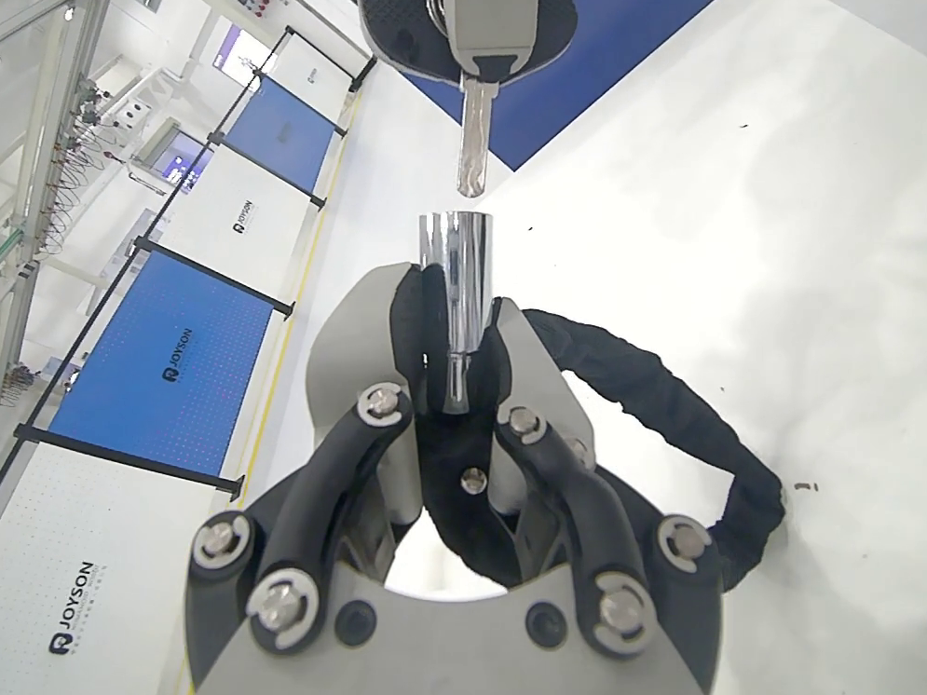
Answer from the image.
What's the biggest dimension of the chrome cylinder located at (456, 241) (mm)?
51 mm.
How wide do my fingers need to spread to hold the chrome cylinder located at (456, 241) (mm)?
17 mm.
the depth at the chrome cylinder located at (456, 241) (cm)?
11.1 cm.
